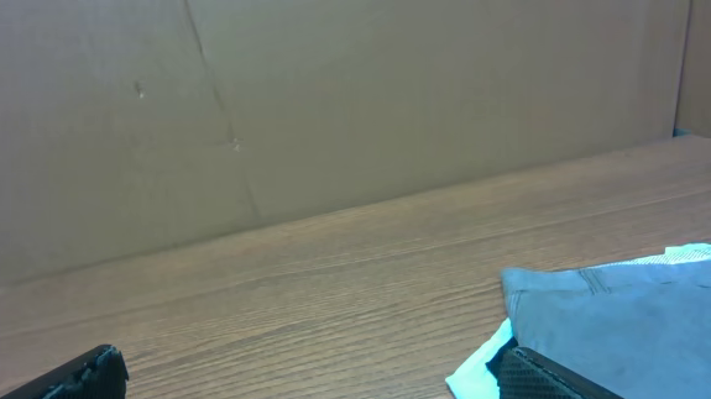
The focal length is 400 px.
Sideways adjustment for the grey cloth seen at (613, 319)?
9.3 inches to the right
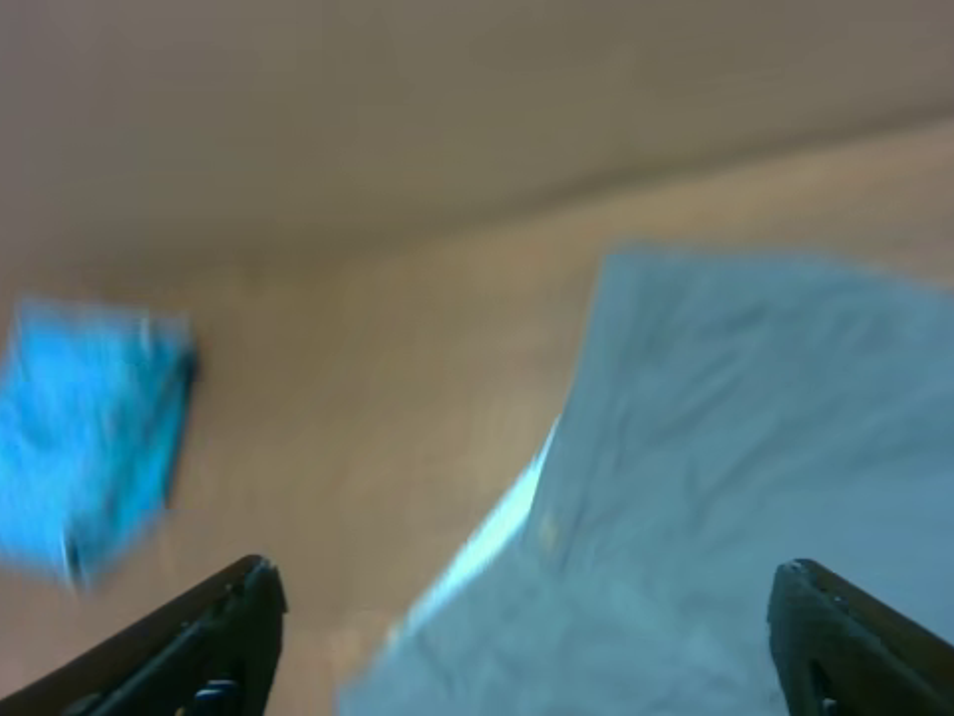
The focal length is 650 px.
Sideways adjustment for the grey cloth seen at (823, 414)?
8.5 inches to the right
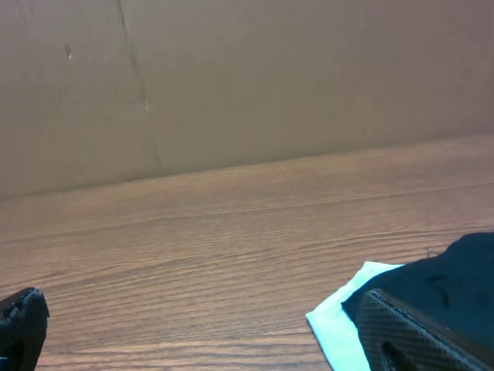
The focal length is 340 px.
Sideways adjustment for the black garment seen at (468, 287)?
9.3 inches to the right
